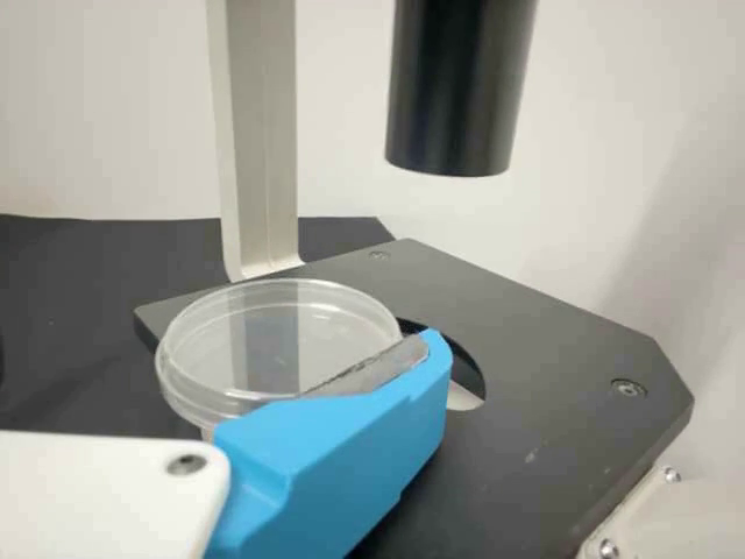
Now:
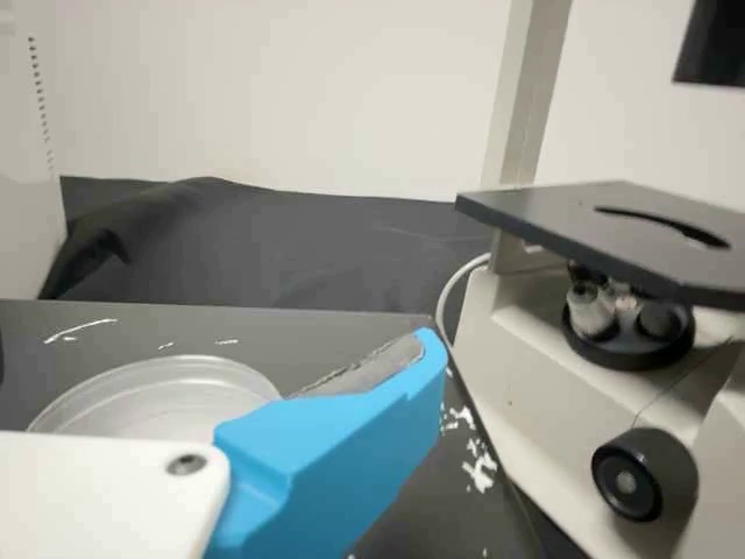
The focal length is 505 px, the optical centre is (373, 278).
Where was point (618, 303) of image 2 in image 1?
hidden
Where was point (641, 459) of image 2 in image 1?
out of view
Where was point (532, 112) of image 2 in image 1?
[264, 163]
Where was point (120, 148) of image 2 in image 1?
out of view
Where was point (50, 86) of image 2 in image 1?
out of view
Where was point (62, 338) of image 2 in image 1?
out of view
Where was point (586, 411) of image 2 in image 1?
out of view
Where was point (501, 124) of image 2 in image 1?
[223, 181]
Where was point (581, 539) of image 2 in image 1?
out of view
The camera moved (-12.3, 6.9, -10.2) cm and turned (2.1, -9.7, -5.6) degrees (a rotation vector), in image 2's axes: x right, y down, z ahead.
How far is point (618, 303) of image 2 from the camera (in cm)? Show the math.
Match in image 1: hidden, so can't triangulate
Depth by eye: about 30.5 cm
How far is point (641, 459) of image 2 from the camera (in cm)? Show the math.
Match in image 1: out of view, so can't triangulate
Depth by eye: about 24.3 cm
